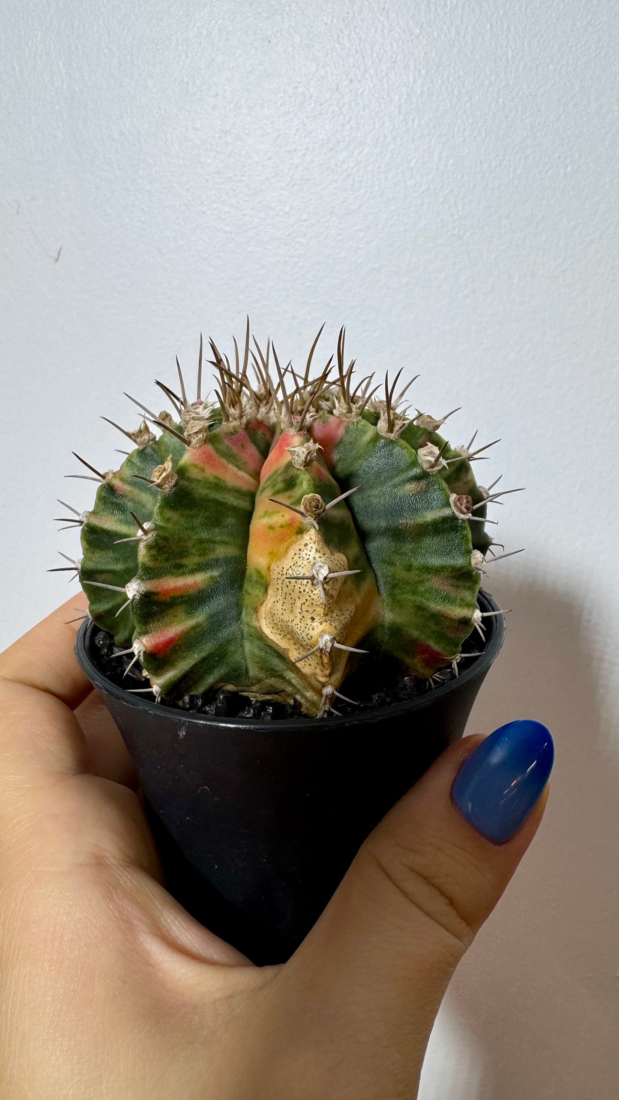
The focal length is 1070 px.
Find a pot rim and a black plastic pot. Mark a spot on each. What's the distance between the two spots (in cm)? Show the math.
Pot rim: pixel (306, 720), depth ≈ 13.9 cm
Black plastic pot: pixel (278, 794), depth ≈ 14.8 cm
Gap in the image plane ≈ 1.2 cm
Depth gap = 14.8 - 13.9 = 0.9 cm
Distance = √(gap in the image plane² + depth gap²) = √(1.2² + 0.9²) = 1.5 cm
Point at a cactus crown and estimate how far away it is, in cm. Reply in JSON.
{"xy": [284, 532], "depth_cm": 13.9}
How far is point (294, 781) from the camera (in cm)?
14.7
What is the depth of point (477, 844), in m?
0.143
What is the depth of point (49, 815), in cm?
16.0
